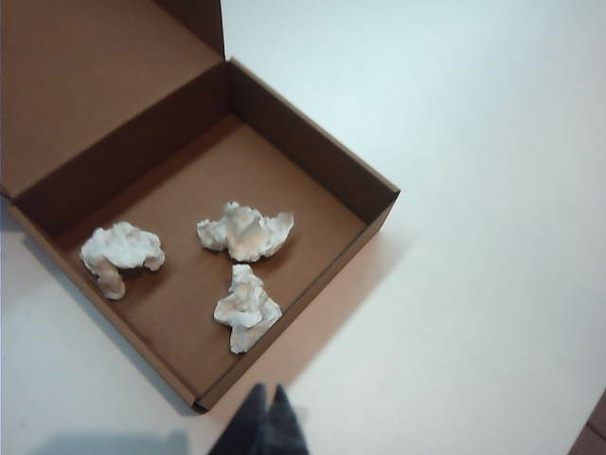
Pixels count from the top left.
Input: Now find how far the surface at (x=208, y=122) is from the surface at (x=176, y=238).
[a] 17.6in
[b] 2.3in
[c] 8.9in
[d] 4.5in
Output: d
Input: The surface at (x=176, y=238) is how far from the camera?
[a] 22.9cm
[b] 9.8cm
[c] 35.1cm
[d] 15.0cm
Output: c
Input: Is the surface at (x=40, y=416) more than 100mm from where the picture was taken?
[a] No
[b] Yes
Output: b
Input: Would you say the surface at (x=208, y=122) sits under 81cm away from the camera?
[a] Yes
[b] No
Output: a
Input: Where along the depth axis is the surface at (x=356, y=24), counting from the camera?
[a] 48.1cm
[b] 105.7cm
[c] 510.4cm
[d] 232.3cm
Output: a
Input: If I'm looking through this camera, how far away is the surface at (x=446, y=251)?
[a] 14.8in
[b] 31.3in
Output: a
